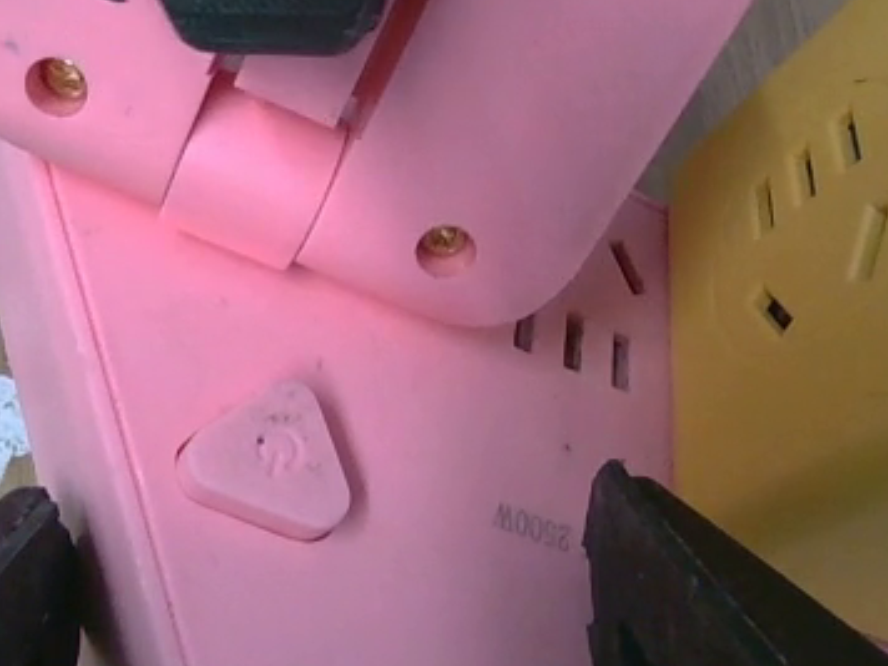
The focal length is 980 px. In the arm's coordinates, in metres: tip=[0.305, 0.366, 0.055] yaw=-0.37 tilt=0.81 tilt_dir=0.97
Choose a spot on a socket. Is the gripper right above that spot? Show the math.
Socket: pixel (375, 649)
Where the gripper would land: (333, 538)
Gap right in the image ≈ 0.000 m
Gap up in the image ≈ -0.009 m
Image right, in the arm's axes = (cos(yaw), sin(yaw)) = (cos(-0.37), sin(-0.37)) = (0.932, -0.362)
Image up, in the arm's axes = (-sin(yaw), cos(yaw)) = (0.362, 0.932)
Move = gap right × image right + gap up × image up = 0.000 × (0.932, -0.362) + (-0.009) × (0.362, 0.932) = (-0.003, -0.008) m
New position = tip + move = (0.305, 0.366) + (-0.003, -0.008) = (0.302, 0.358) m
Distance to move = √((-0.003)² + (-0.008)²) = 0.009 m
Lined up (within 0.02 m)? 0.009 < 0.02, so yes
